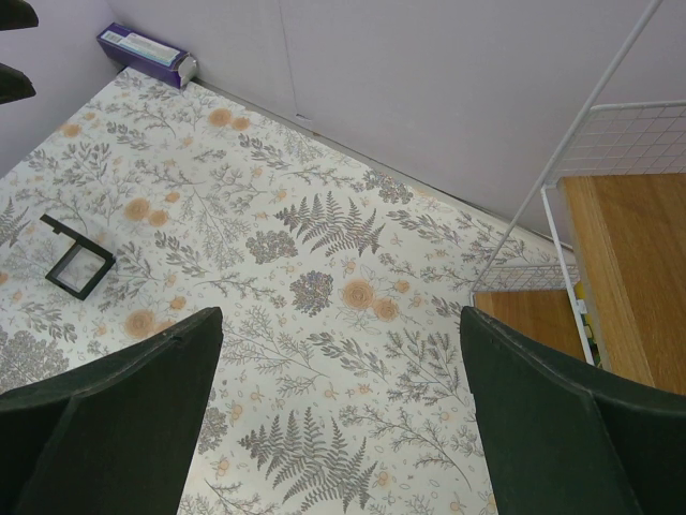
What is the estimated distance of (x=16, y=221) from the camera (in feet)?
2.057

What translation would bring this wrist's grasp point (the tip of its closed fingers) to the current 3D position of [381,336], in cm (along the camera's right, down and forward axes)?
(4.7, 7.1, 36.3)

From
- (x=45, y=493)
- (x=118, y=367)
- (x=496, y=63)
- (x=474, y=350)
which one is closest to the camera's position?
(x=45, y=493)

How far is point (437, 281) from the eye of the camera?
0.534 m

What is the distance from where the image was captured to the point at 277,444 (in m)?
0.471

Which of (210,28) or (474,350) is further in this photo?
(210,28)

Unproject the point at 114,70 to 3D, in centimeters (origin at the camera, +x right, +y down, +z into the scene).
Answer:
(-43.0, -36.0, 78.2)

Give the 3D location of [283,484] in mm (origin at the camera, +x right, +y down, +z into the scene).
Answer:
(-65, 240, 453)

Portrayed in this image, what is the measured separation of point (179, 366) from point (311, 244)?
465mm

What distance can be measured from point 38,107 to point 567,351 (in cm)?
87.1

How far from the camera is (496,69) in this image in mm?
381

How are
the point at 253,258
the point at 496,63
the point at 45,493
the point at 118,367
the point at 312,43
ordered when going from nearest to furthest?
the point at 45,493, the point at 118,367, the point at 496,63, the point at 312,43, the point at 253,258

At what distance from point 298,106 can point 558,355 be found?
23.09 inches

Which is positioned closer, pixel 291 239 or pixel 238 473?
pixel 238 473

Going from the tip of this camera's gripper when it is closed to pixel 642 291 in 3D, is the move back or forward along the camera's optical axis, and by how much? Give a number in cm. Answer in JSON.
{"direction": "forward", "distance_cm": 16.3}

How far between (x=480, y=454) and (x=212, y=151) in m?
0.553

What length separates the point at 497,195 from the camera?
0.522 m

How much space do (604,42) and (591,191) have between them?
0.114 metres

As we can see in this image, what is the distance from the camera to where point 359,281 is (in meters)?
0.544

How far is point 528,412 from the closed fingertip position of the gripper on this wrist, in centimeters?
7.2

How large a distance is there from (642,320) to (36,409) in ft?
1.175

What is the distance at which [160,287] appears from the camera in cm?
56.3

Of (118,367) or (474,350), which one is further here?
(474,350)

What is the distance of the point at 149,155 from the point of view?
0.660 meters

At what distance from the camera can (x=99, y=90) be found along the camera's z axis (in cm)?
75.5

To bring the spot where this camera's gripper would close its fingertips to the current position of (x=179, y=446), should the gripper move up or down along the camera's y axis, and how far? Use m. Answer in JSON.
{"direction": "down", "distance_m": 0.030}

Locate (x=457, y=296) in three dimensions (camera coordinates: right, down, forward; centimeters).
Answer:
(14.1, 4.3, 52.3)
